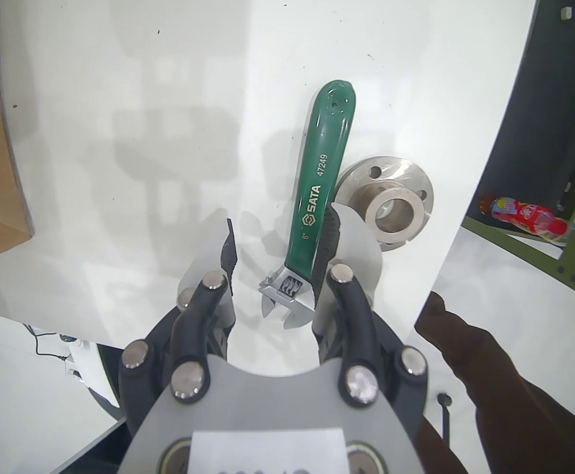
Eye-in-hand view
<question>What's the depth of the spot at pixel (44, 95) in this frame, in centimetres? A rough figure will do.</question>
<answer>12 cm</answer>
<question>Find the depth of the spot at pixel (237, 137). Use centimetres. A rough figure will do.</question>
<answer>13 cm</answer>
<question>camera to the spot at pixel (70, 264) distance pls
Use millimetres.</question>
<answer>168 mm</answer>
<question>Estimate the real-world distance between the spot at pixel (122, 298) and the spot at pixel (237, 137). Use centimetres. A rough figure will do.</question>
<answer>15 cm</answer>
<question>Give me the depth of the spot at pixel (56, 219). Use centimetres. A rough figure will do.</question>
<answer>15 cm</answer>
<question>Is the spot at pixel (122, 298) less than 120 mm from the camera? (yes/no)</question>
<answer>no</answer>
